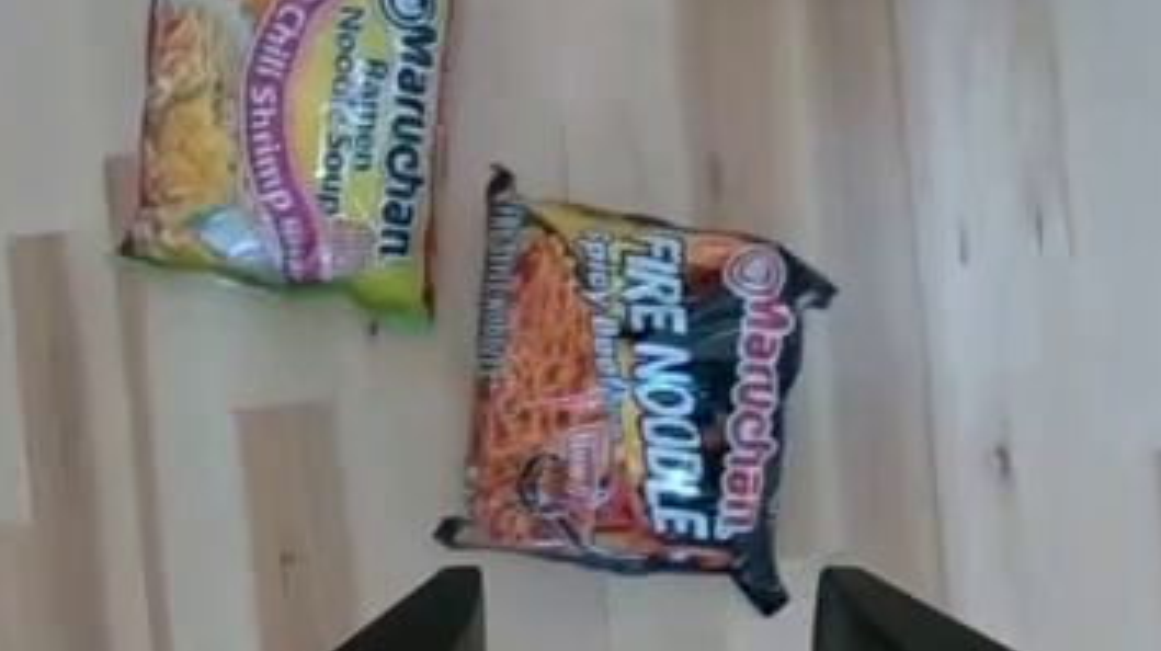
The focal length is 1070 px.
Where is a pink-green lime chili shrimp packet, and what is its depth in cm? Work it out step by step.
Position in the image: (291, 100)
Edge pixels: (147, 92), (441, 127)
Size in pixels = √((441 − 147)² + (127 − 92)²) = 296 px
True size ≈ 10.4 cm
Distance from the camera = focal length × true size ÷ size in pixels = 1070 × 10.4 ÷ 296 = 37.6 cm
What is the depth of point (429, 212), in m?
0.373
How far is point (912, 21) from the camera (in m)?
0.373
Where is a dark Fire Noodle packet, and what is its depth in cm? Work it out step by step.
Position in the image: (629, 389)
Edge pixels: (609, 569), (665, 221)
Size in pixels = √((665 − 609)² + (569 − 221)²) = 352 px
True size ≈ 11.5 cm
Distance from the camera = focal length × true size ÷ size in pixels = 1070 × 11.5 ÷ 352 = 35.0 cm
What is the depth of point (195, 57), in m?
0.364
